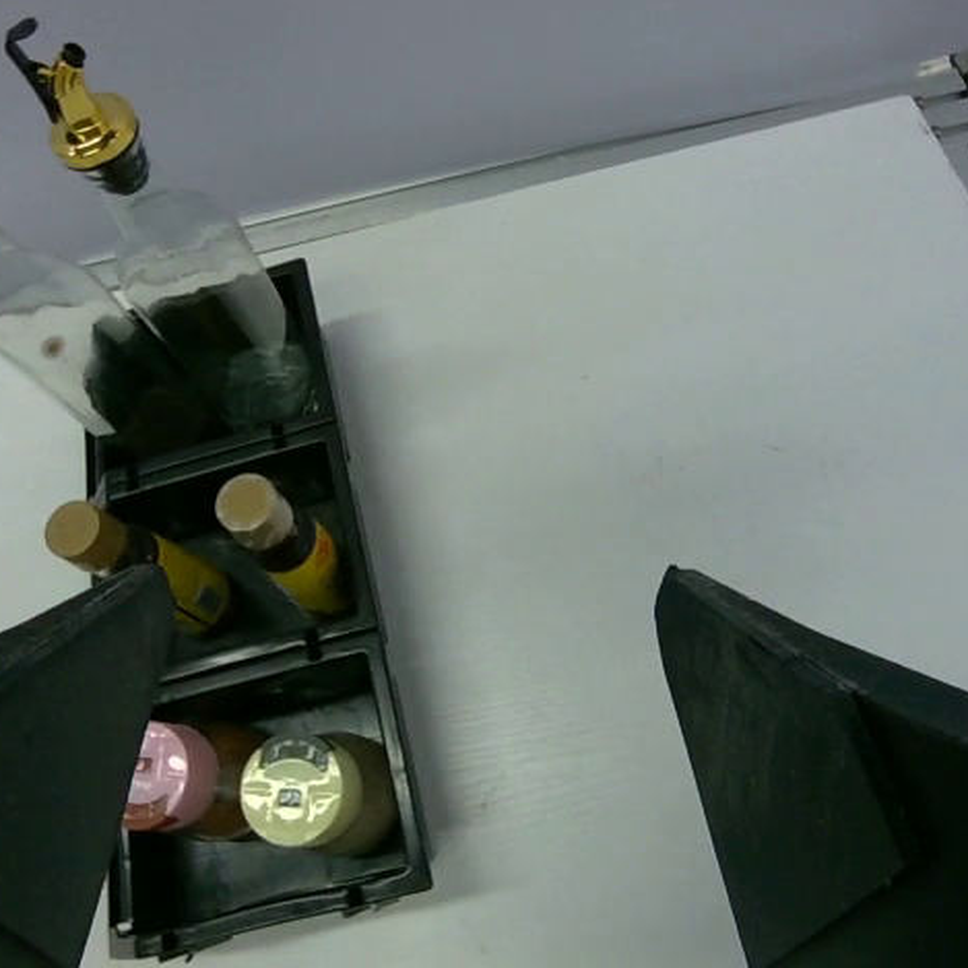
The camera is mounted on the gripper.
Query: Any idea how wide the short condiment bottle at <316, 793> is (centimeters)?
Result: 4.9 centimeters
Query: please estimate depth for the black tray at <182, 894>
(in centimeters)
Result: 44.3 centimeters
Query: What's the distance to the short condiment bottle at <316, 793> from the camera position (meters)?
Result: 0.348 meters
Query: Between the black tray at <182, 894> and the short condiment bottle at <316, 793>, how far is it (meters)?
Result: 0.158 meters
